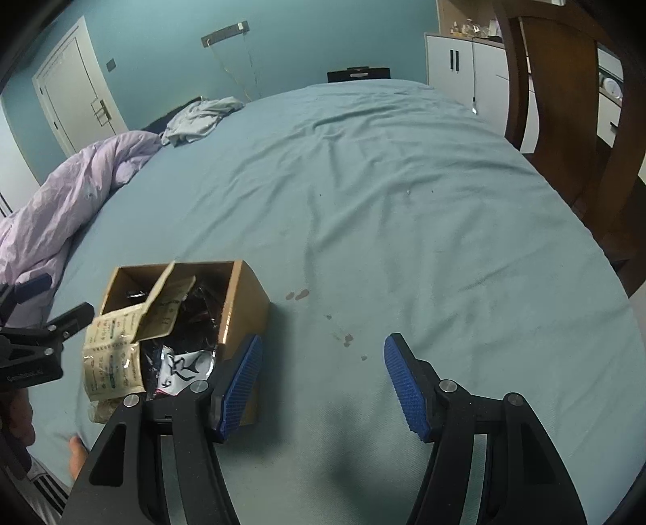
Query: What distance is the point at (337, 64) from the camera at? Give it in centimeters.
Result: The point at (337, 64) sits about 125.7 cm away.
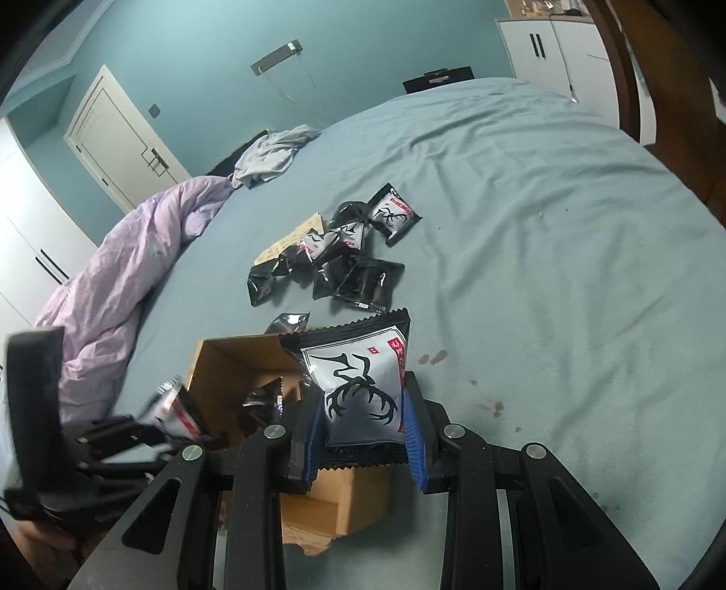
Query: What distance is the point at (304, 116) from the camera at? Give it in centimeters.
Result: The point at (304, 116) sits about 145.0 cm away.
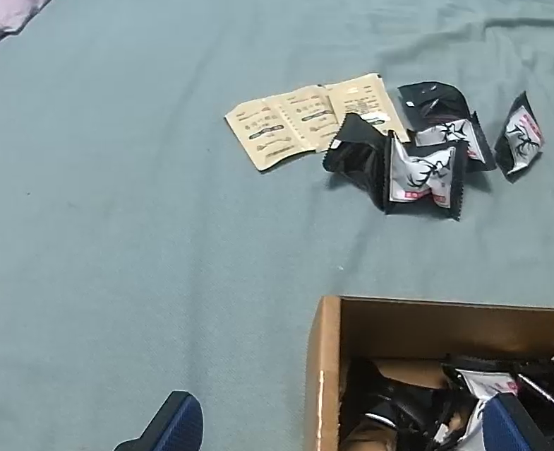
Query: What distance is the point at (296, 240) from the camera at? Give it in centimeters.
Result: The point at (296, 240) sits about 28.2 cm away.
